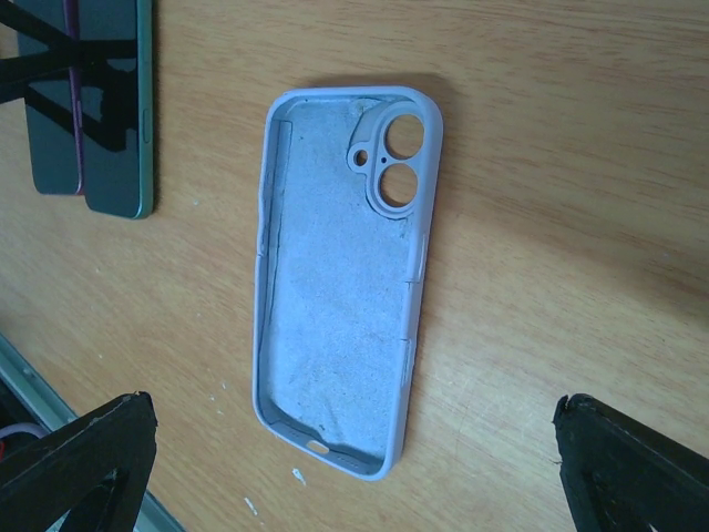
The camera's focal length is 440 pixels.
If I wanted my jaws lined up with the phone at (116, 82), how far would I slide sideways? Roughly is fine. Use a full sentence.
The left-right offset of the phone at (116, 82) with respect to the end effector is 0.13 meters left.
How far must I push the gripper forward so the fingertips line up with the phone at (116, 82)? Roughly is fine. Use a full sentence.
Measured along the approach axis, the fingertips are short of the phone at (116, 82) by 0.19 meters.
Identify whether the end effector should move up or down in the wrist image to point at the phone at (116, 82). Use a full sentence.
Aiming the end effector at the phone at (116, 82) requires, in the camera image, a move up.
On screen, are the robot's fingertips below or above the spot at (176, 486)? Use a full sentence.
In the picture, the robot's fingertips are above the spot at (176, 486).
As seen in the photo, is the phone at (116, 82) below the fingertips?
No.
